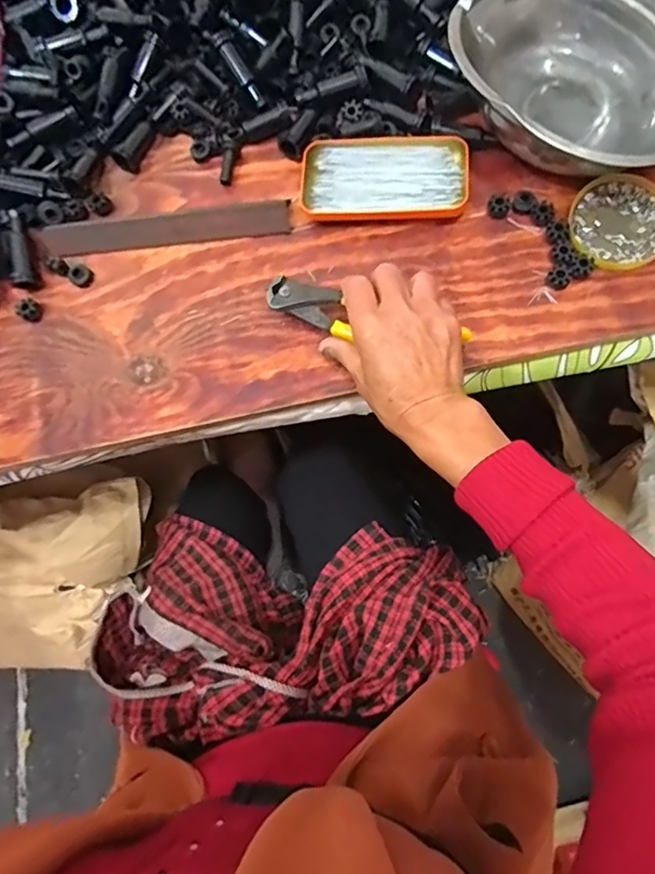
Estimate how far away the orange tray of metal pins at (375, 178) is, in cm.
47.7
